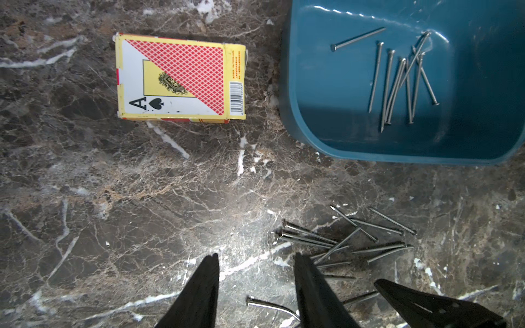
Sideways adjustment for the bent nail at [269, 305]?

That's 1.3cm to the right.

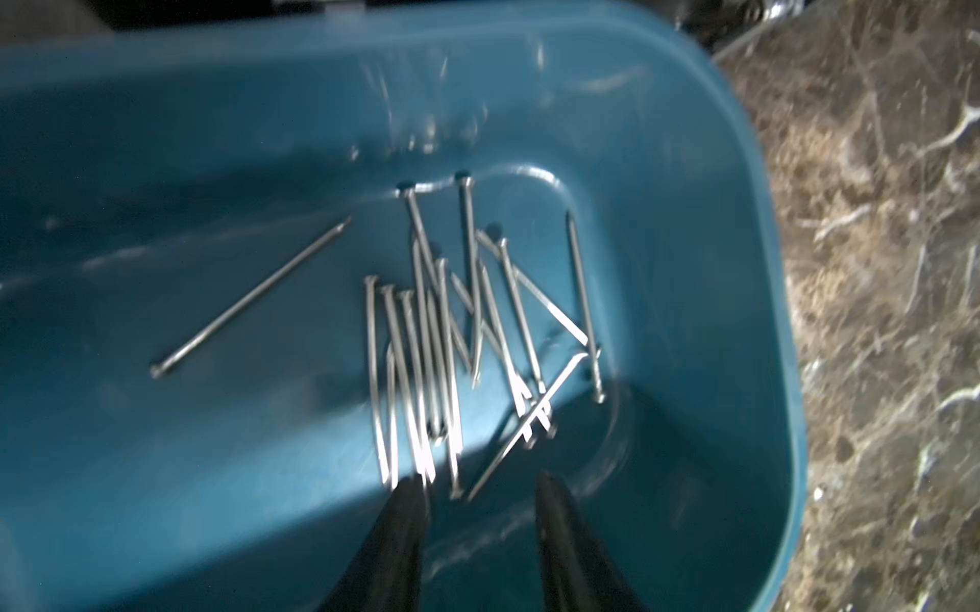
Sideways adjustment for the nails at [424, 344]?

That's 2.1cm to the left.

